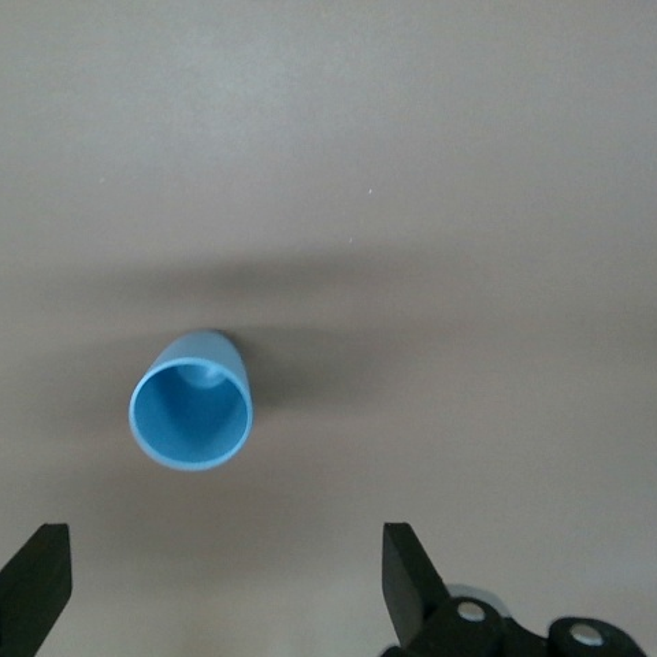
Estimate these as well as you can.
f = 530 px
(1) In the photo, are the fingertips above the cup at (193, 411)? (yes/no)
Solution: No.
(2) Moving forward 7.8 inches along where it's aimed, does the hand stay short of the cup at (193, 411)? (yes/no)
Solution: Yes.
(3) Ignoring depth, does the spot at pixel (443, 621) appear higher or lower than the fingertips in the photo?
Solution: Lower.
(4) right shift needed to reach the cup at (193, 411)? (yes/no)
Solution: No.
